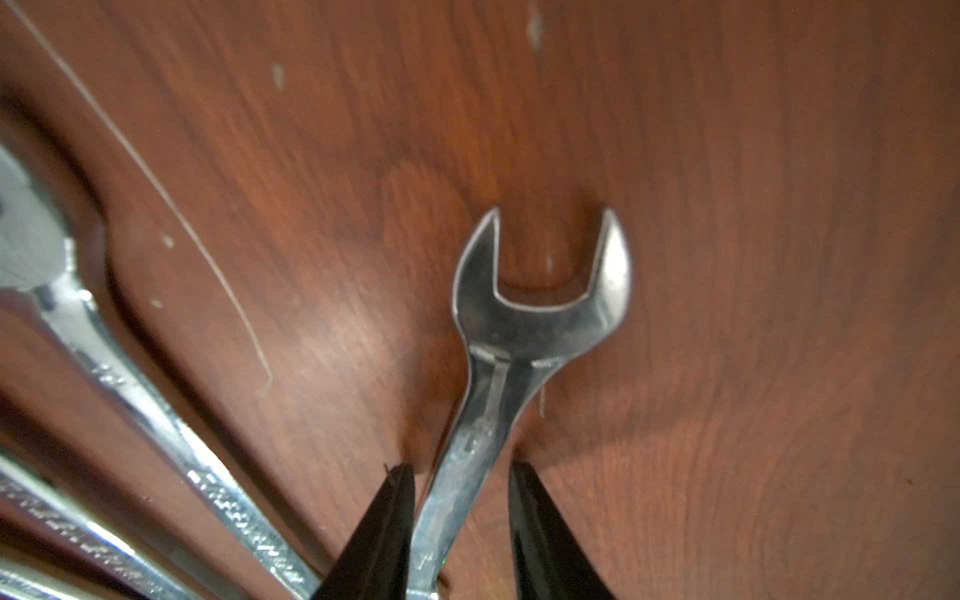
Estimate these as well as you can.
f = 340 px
Sideways, where's the wrench at (532, 330) compared to the fingertips in centimeters?

Right: 1.2 cm

vertical gripper-frame offset to the wrench at (532, 330) in centimeters?

Up: 5.3 cm

